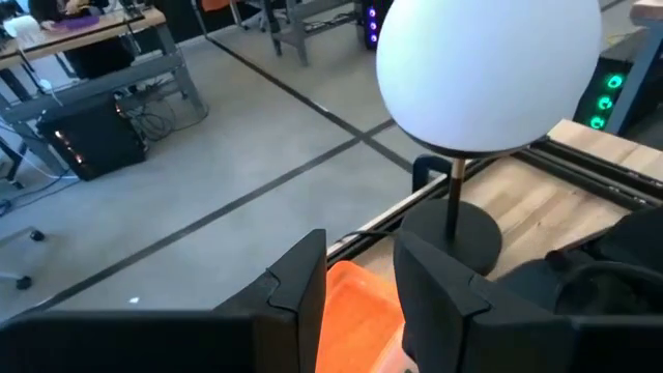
- What lateral and vertical jog brings the TCP onto the line toward the globe lamp at [487, 66], in cm? Roughly is fine.
= right by 12, up by 6
- Distance from the jaw tips to the globe lamp at [487, 66] along the approach axis, in cm? Roughly is fine. Number only.
= 20
